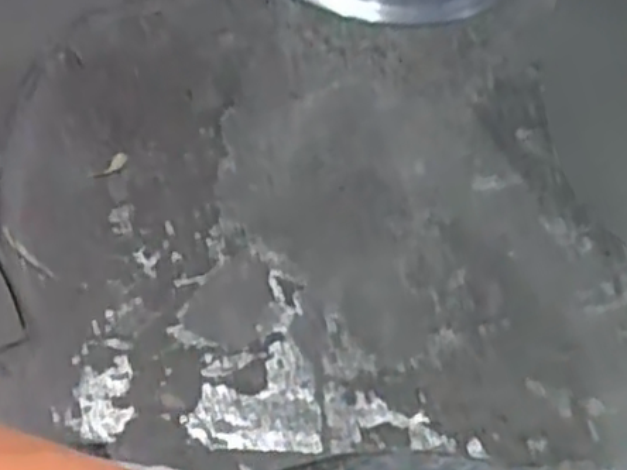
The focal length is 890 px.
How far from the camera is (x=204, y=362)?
83.3 centimetres

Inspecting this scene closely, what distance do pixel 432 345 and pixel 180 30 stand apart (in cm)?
48.2

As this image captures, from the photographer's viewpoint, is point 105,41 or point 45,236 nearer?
point 45,236

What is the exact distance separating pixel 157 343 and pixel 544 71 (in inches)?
25.67

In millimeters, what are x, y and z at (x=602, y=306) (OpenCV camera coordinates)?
(283, 69, 955)

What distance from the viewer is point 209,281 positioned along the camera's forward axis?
0.879m

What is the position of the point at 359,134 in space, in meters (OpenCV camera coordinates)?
(0.049, -0.114, 1.015)

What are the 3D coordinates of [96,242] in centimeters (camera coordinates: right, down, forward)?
(-21.6, 0.7, 86.5)

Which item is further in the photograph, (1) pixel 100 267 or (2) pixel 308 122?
(2) pixel 308 122

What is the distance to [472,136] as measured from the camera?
106.3 cm

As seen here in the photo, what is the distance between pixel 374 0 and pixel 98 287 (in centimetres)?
59.3

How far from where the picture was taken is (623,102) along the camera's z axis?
3.938 feet

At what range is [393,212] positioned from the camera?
97.1 cm

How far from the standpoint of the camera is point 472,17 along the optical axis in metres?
1.205

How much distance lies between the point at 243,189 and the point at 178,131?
11.0 cm

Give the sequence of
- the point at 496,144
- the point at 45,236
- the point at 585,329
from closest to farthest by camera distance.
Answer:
the point at 45,236, the point at 585,329, the point at 496,144

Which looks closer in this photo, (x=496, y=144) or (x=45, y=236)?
(x=45, y=236)

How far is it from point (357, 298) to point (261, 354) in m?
0.122

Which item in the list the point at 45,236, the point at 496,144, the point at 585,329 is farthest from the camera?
the point at 496,144

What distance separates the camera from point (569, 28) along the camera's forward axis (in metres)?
1.226

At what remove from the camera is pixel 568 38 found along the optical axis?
48.02 inches

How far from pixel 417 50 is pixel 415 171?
0.189 meters

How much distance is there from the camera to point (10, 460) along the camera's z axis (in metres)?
0.232
